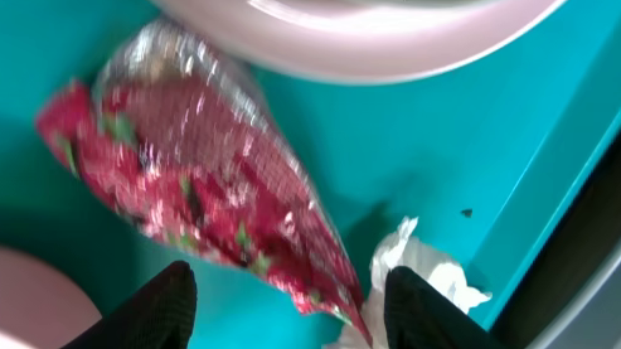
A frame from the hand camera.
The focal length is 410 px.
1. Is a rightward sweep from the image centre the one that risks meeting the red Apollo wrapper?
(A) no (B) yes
A
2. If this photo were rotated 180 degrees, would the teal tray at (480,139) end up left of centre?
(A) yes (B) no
A
